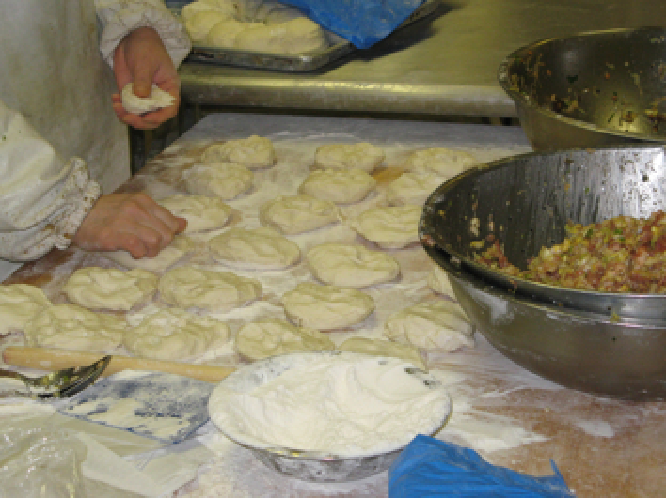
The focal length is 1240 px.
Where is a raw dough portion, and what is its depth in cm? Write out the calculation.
Location: (175, 335)
Endpoints: (123, 339), (230, 331)
Span in the image = sqrt((230 - 123)**2 + (339 - 331)**2) = 107 px
Actual span ~ 10.4 cm
Depth = focal length * actual span / span in the image = 1240 * 10.4 / 107 = 120.5 cm
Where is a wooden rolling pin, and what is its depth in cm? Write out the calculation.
Location: (113, 367)
Endpoints: (2, 354), (230, 373)
Span in the image = sqrt((230 - 2)**2 + (373 - 354)**2) = 229 px
Actual span ~ 21.2 cm
Depth = focal length * actual span / span in the image = 1240 * 21.2 / 229 = 114.8 cm
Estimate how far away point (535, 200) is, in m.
1.248
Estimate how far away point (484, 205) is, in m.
1.221
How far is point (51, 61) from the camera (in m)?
1.518
